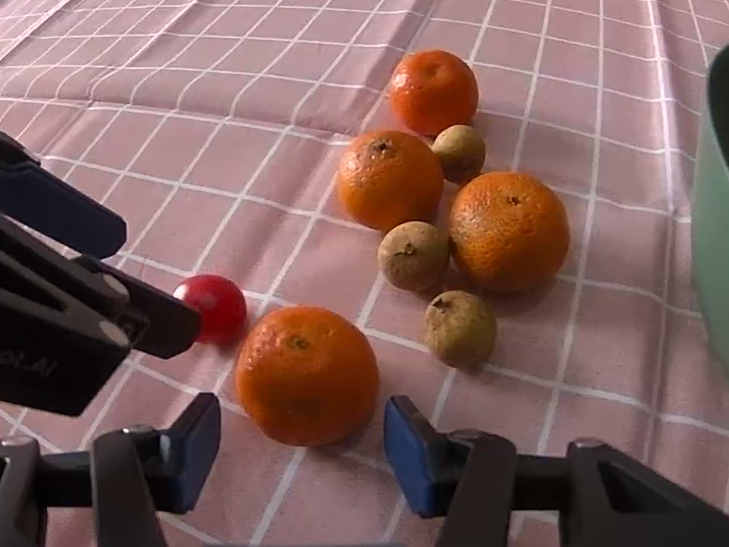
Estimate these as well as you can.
The span of the small tan round fruit at 458,322 from edge to edge is 24mm.
A gripper closing on the orange at 305,379 needs an opening of about 43mm.
For the orange at 305,379 versus the small red tomato, closer to the camera is the orange.
